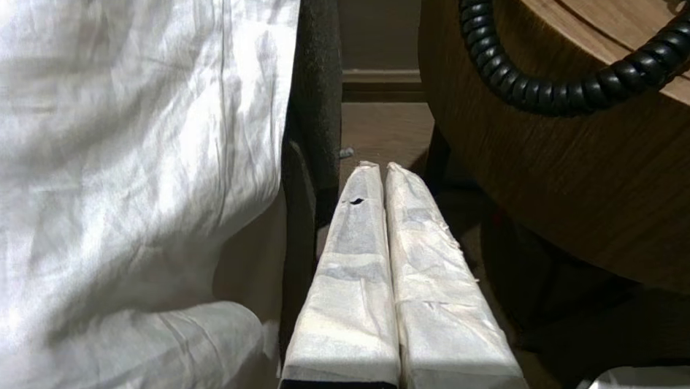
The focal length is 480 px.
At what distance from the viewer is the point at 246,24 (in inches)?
9.87

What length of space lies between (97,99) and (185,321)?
0.103 meters

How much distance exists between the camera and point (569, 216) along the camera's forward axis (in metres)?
0.299

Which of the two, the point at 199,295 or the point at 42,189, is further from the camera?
the point at 199,295

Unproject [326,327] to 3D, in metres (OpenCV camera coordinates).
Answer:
(-0.003, 0.023, 0.081)

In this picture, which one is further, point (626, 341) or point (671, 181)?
point (626, 341)

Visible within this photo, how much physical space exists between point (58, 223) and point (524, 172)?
253 mm

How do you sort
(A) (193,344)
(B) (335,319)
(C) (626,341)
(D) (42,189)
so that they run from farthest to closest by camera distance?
(C) (626,341), (A) (193,344), (D) (42,189), (B) (335,319)

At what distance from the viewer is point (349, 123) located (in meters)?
0.999

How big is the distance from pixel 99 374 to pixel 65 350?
16mm

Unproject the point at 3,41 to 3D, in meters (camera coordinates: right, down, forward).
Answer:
(-0.110, -0.049, 0.152)

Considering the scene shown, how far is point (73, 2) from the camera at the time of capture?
0.170 m

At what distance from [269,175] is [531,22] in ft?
0.476

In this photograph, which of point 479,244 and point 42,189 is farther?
point 479,244

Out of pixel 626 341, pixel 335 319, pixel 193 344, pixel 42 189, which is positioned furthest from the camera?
pixel 626 341

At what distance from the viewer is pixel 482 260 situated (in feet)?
2.583

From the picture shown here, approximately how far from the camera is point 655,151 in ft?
0.721

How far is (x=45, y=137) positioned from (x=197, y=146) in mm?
62

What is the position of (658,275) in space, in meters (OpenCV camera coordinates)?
(0.202, 0.052, 0.305)

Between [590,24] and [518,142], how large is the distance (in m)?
0.082

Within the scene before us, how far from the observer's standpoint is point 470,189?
2.706 feet

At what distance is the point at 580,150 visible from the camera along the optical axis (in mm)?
249

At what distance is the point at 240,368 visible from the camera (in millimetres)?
242
